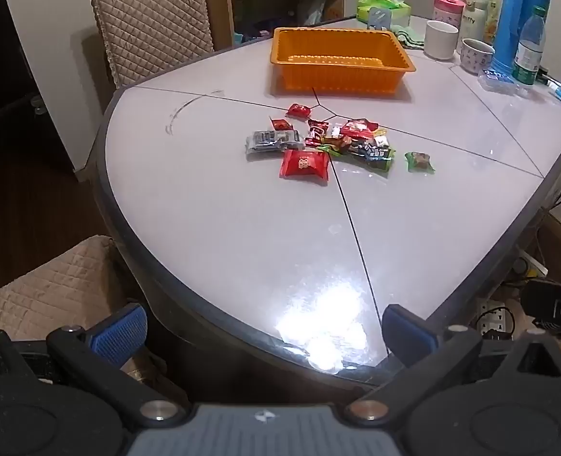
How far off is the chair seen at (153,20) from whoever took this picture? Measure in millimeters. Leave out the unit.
1137
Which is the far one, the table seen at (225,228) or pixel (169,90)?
pixel (169,90)
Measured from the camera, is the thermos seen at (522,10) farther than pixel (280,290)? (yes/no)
yes
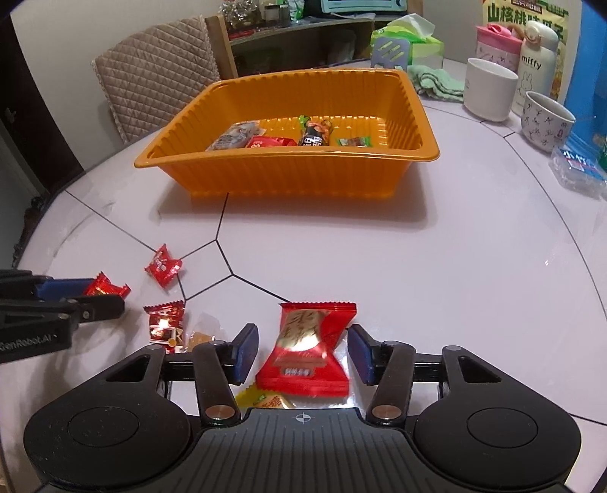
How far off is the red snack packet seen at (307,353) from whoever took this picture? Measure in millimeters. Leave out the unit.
135
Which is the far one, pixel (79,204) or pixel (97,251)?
pixel (79,204)
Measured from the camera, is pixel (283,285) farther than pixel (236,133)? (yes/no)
no
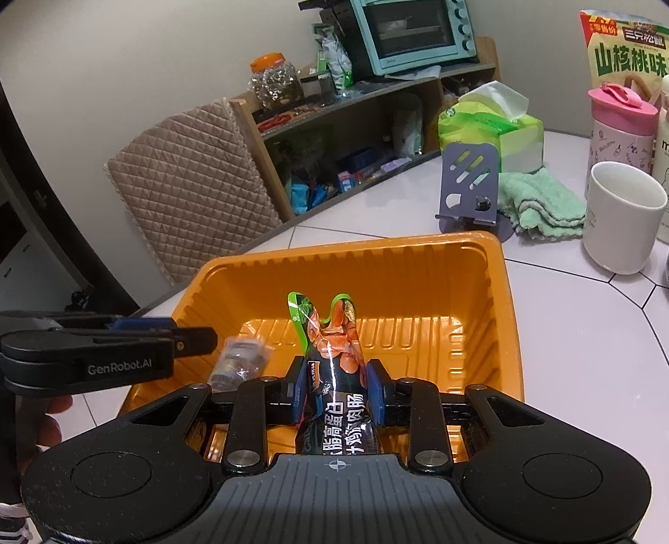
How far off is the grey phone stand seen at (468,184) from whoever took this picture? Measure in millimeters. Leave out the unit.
289
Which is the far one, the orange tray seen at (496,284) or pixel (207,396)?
orange tray seen at (496,284)
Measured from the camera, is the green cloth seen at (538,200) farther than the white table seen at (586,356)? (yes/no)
yes
